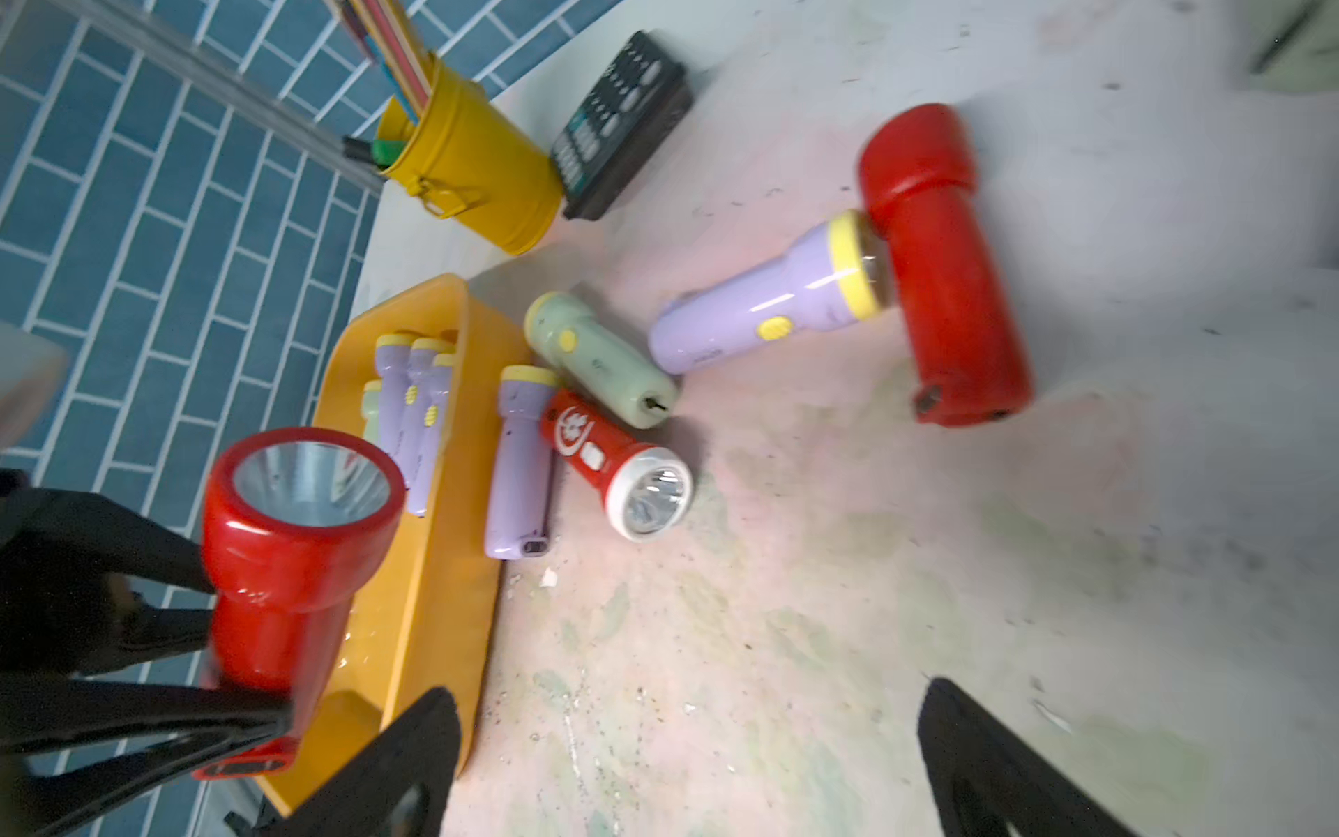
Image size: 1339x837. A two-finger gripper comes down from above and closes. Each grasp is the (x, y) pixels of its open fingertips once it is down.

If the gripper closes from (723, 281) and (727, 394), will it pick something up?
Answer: Yes

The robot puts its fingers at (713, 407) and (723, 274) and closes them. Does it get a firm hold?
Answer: Yes

